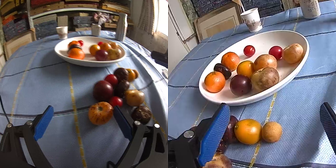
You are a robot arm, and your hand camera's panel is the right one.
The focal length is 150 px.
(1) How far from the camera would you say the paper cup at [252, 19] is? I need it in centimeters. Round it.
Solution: 51 centimeters.
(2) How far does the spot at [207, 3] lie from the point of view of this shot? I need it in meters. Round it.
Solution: 1.47 meters.
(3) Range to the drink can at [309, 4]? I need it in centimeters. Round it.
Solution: 39 centimeters.
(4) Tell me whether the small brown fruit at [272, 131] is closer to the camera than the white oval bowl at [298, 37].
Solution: Yes.
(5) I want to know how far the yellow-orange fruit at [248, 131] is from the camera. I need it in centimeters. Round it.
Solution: 18 centimeters.
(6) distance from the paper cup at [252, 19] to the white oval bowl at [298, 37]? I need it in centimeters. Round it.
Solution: 27 centimeters.
